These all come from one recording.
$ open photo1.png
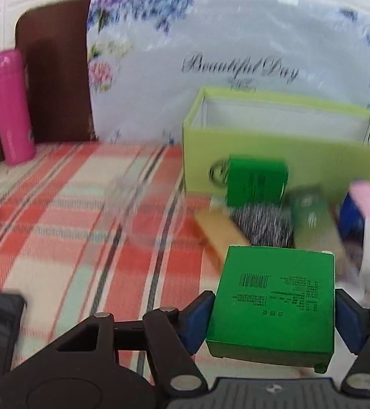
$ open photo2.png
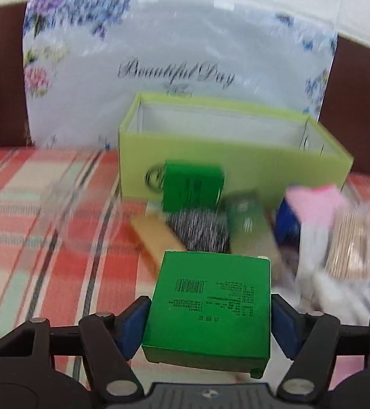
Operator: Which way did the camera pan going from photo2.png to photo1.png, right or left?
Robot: Left
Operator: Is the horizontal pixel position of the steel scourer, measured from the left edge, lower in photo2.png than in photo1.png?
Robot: Yes
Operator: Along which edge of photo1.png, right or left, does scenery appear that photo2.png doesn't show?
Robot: Left
